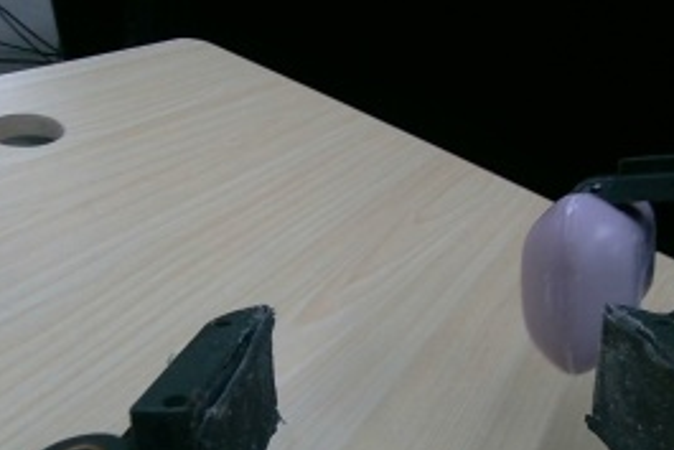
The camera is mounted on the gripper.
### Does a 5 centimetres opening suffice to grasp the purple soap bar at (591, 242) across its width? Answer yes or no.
yes

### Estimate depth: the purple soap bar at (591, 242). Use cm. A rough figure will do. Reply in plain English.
From the viewpoint of this photo, the purple soap bar at (591, 242) is 15 centimetres away.

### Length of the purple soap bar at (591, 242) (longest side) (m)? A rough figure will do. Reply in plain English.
Measured end to end, the purple soap bar at (591, 242) is approximately 0.05 metres.

